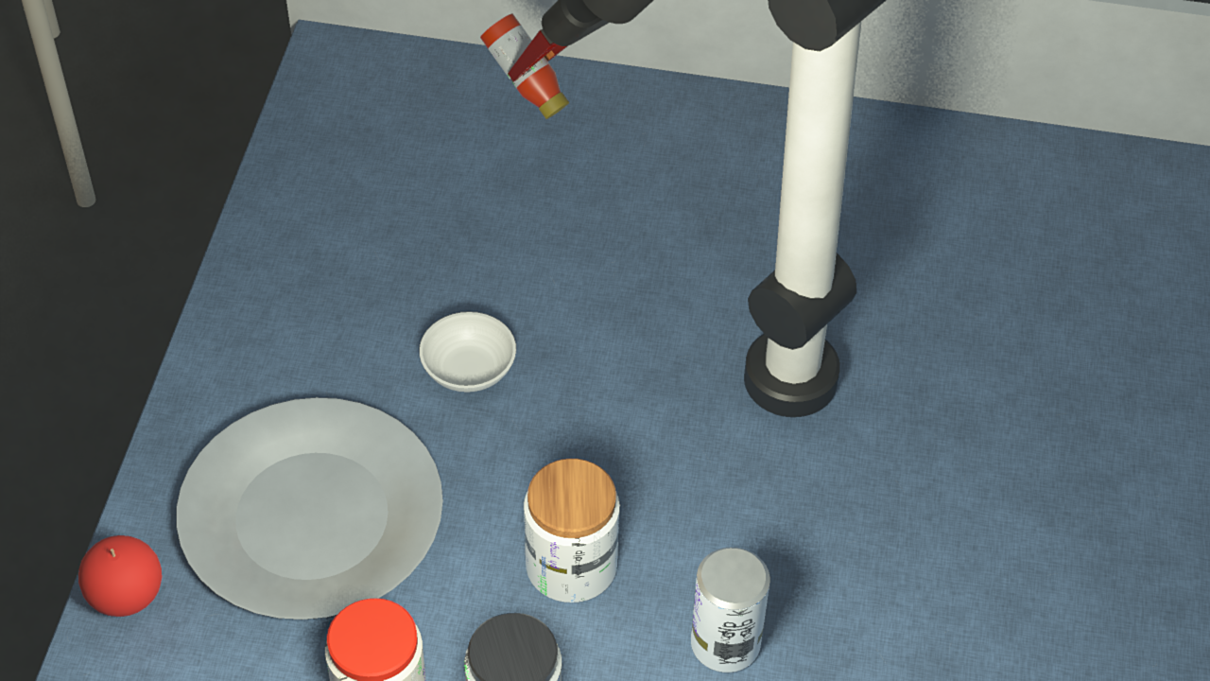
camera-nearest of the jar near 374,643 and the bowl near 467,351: the jar
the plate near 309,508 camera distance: 2.05 m
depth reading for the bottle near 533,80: 2.13 m
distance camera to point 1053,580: 2.02 m
